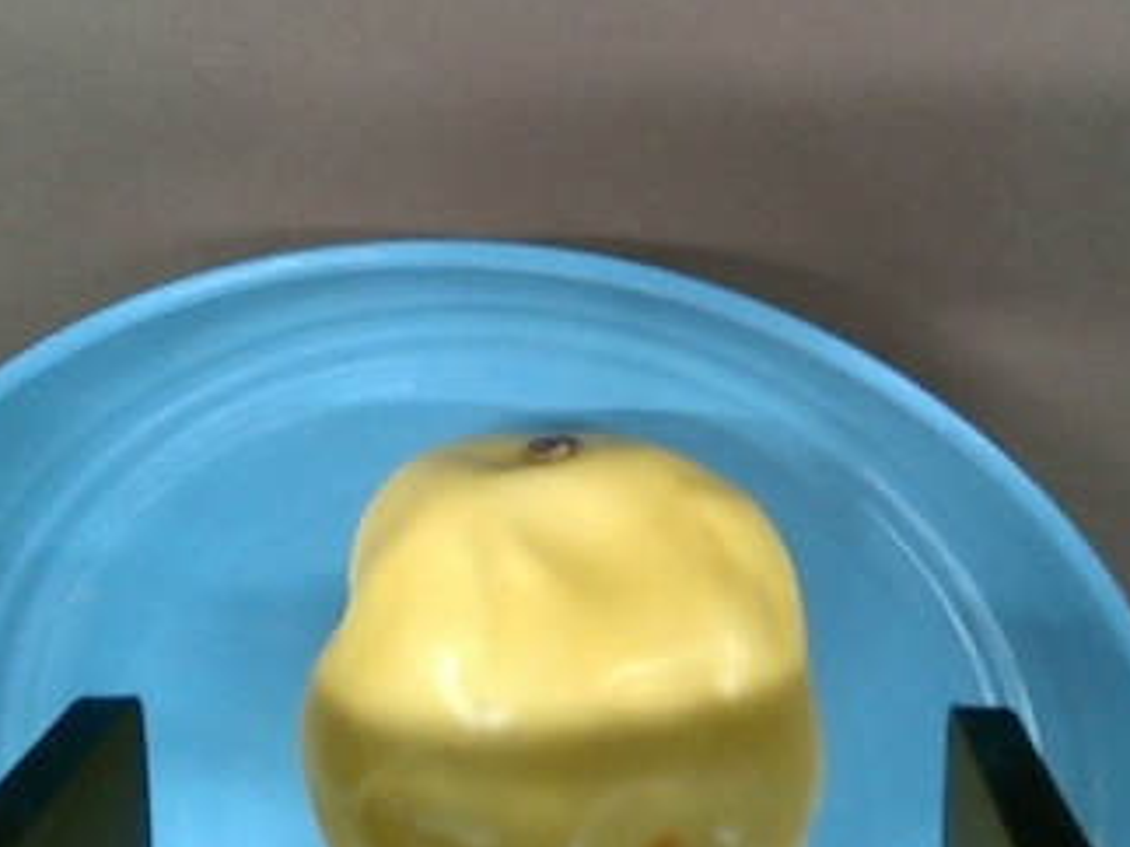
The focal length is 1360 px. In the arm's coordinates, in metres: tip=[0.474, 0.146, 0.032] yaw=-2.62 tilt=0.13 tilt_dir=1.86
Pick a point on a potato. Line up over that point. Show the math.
Potato: at (561, 747)
Where the gripper would land: (559, 736)
Gap right in the image ≈ 0.001 m
Gap up in the image ≈ 0.010 m
Image right, in the arm's axes = (cos(yaw), sin(yaw)) = (cos(-2.62), sin(-2.62)) = (-0.867, -0.498)
Image up, in the arm's axes = (-sin(yaw), cos(yaw)) = (0.498, -0.867)
Move = gap right × image right + gap up × image up = 0.001 × (-0.867, -0.498) + 0.010 × (0.498, -0.867) = (0.004, -0.009) m
Goal = tip + move = (0.474, 0.146) + (0.004, -0.009) = (0.478, 0.137) m
Length of the move = √(0.004² + (-0.009)²) = 0.010 m
Lined up to begin with (within 0.02 m)? 0.010 < 0.02, so yes
